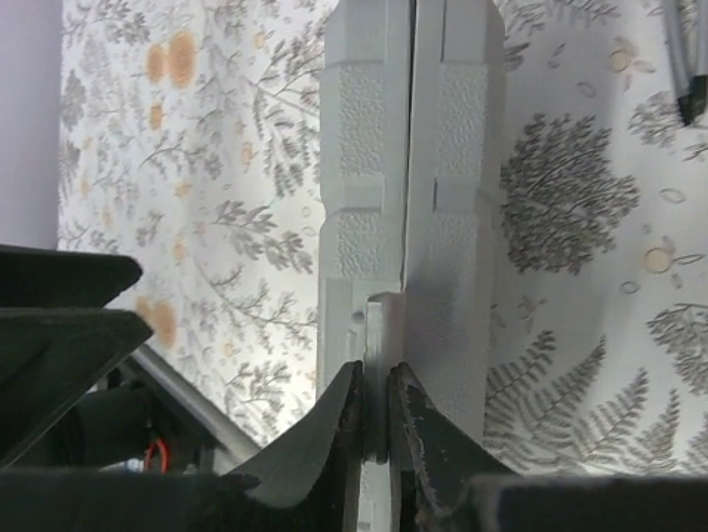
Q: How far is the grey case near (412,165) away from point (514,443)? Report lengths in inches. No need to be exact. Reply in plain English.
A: The vector from the grey case near (412,165) to point (514,443) has a length of 6 inches.
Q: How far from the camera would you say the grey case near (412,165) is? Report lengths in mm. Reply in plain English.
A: The camera is separated from the grey case near (412,165) by 156 millimetres.
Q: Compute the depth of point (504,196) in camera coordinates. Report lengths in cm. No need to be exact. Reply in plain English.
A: Point (504,196) is at a depth of 24 centimetres.
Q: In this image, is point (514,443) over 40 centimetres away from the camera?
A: nope
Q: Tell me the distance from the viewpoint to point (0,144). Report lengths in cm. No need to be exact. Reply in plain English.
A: From where the picture was taken, point (0,144) is about 64 centimetres away.
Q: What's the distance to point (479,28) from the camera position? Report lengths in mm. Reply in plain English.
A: The estimated depth of point (479,28) from the camera is 151 millimetres.
